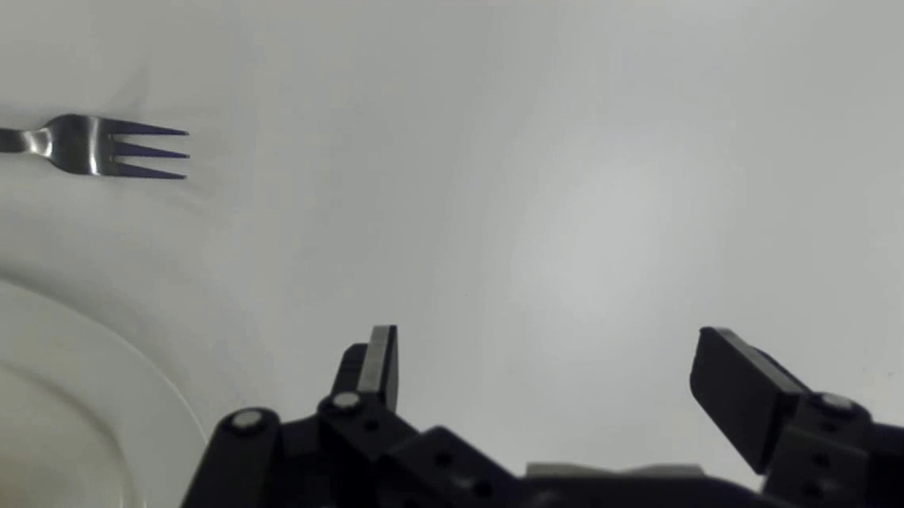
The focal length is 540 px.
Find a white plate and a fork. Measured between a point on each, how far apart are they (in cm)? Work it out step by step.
White plate: pixel (68, 426), depth ≈ 25.3 cm
Fork: pixel (75, 143), depth ≈ 23.1 cm
Gap across the image ≈ 12.8 cm
Depth gap = 25.3 - 23.1 = 2.2 cm
Straight-line distance = sqrt(gap across the image^2 + depth gap^2) = sqrt(12.8^2 + 2.2^2) = 13.0 cm
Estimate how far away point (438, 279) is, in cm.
31.0
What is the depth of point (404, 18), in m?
0.27
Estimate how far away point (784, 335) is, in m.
0.42
